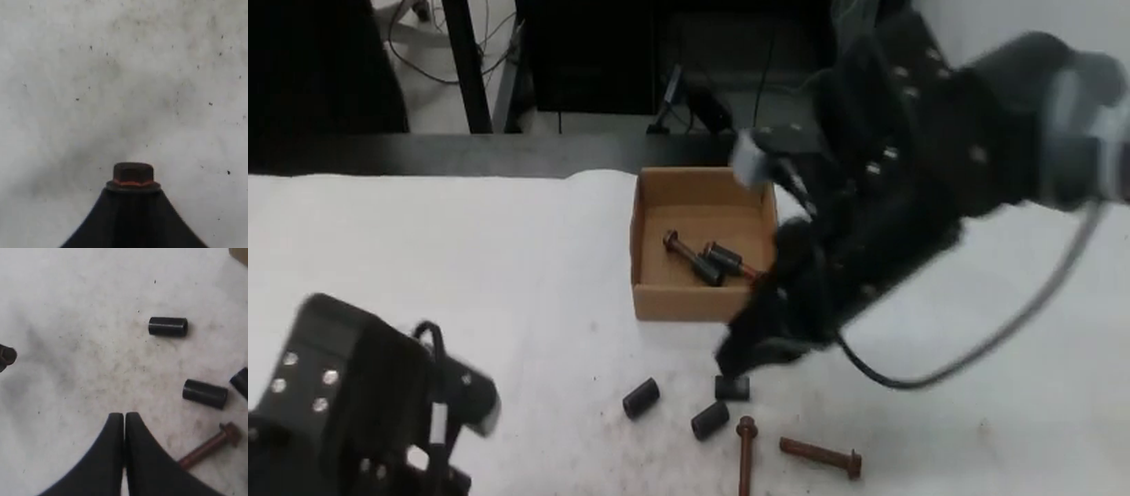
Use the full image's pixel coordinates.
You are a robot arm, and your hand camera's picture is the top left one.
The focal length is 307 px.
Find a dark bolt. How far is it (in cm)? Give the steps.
Position in the image: (134, 173)
Edge pixels: (113, 171), (153, 174)
Apparent size = √((153 - 113)² + (174 - 171)²) = 40 px
Physical size ≈ 1.5 cm
Depth = focal length · physical size / apparent size = 307 · 1.5 / 40 = 11.5 cm
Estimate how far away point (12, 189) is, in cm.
14.5
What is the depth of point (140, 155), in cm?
15.6
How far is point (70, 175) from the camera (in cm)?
15.0
